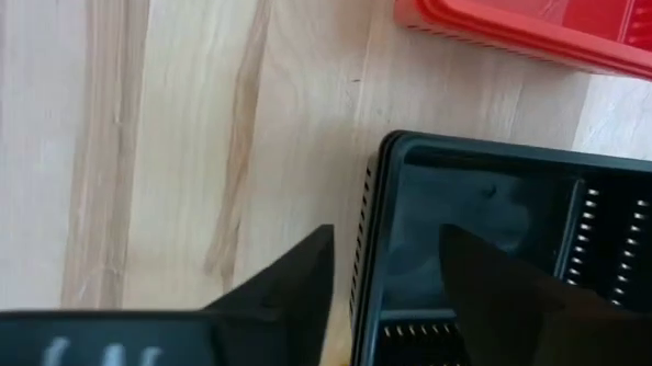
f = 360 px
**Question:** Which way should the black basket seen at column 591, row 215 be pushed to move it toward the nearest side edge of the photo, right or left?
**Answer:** right

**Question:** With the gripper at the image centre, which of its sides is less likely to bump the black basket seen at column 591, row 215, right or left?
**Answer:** left

